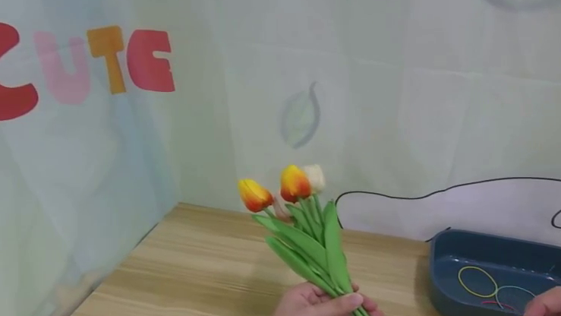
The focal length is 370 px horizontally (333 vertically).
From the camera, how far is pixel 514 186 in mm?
535

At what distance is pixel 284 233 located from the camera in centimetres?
37.6

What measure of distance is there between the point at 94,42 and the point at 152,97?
131mm

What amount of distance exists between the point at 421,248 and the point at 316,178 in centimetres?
30.5

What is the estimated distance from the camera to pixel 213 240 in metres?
0.648

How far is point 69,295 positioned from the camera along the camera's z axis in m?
0.522

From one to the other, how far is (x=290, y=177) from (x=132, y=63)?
1.132 ft

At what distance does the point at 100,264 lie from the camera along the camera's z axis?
1.869 feet

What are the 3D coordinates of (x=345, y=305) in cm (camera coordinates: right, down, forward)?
(6.2, 15.7, 33.7)

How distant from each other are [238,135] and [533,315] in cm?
49.7

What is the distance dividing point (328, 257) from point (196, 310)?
259 mm

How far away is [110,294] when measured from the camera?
0.550 metres

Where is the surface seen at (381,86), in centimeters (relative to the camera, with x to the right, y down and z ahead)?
(14.3, -11.0, 52.4)

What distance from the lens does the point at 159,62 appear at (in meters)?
0.601

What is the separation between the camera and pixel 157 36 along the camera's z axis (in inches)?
22.75

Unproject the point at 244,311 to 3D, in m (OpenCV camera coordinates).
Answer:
(-0.050, 0.240, 0.510)

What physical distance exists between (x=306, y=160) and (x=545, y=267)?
0.442 meters

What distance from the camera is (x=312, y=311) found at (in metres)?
0.326
